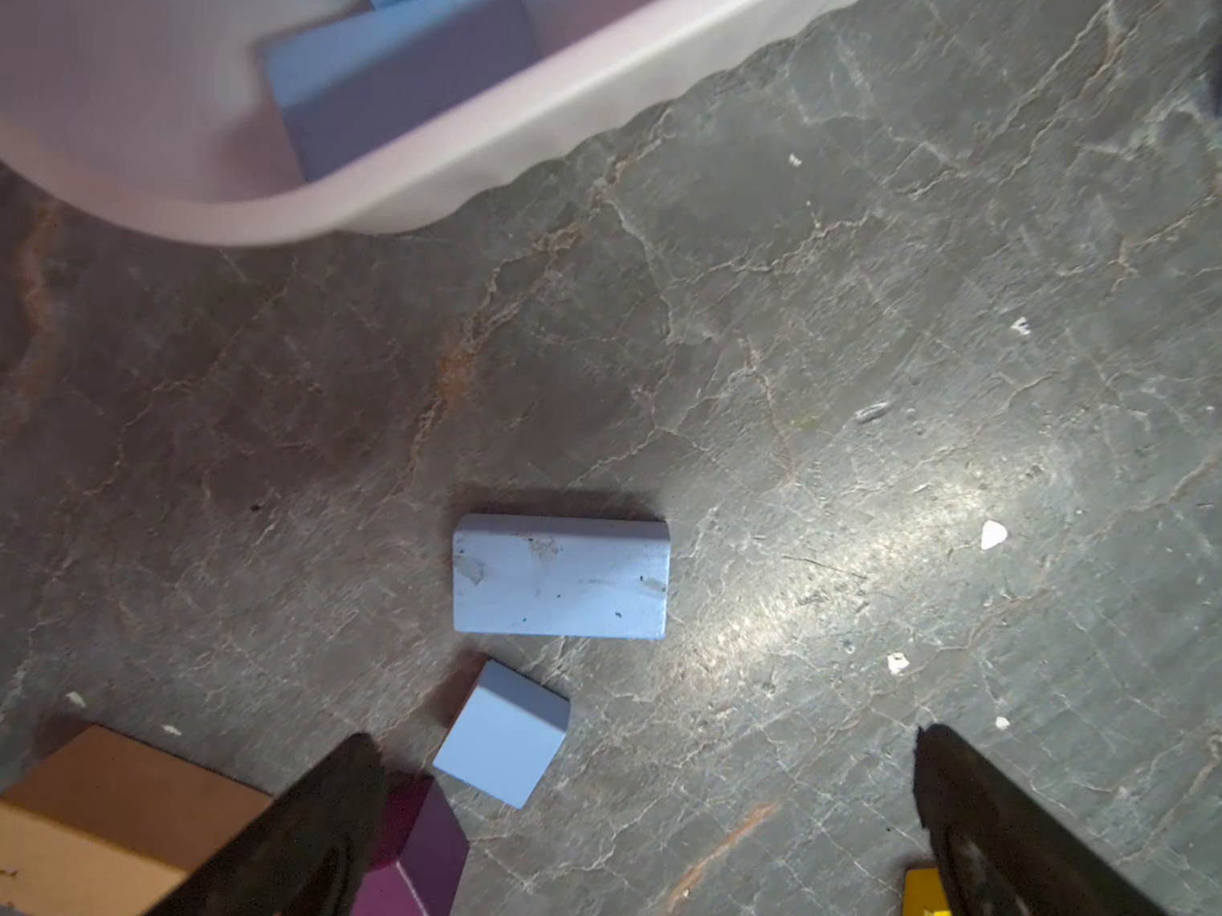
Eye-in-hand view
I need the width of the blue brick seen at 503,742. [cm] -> ~3.0 centimeters
